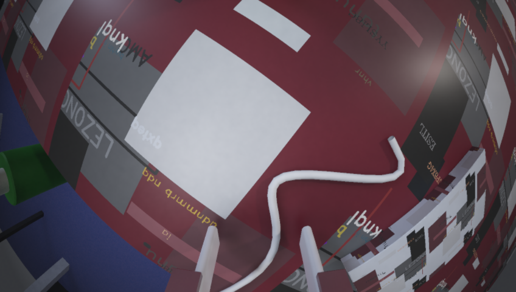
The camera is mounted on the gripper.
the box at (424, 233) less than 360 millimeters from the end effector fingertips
yes
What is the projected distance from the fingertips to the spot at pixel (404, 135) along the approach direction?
~2.5 centimeters
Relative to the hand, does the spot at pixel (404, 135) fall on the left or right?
right
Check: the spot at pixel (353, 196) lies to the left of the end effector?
no
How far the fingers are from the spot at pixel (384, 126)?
~13.2 centimeters
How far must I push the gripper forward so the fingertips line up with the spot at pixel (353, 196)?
~1.5 centimeters
